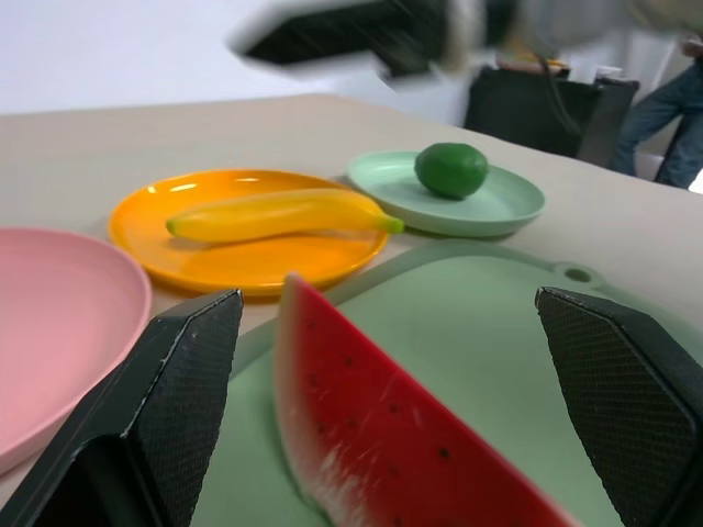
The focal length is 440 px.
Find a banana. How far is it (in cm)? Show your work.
Location: (280, 212)
Edges: (166, 222), (380, 208)
Size in pixels = √((380 - 166)² + (222 - 208)²) = 214 px
True size ≈ 15.1 cm
Distance from the camera = focal length × true size / size in pixels = 440 × 15.1 / 214 = 31.0 cm
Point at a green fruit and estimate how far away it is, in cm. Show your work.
Location: (450, 169)
Edges: (414, 171), (489, 171)
Size in pixels = 489 - 414 = 75 px
True size ≈ 7.1 cm
Distance from the camera = focal length × true size / size in pixels = 440 × 7.1 / 75 = 41.7 cm
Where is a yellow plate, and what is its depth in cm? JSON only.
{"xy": [254, 258], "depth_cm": 30.4}
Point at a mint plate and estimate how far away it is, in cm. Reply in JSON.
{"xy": [516, 202], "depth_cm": 42.7}
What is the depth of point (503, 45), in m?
0.244
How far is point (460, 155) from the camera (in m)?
0.403
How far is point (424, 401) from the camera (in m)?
0.110
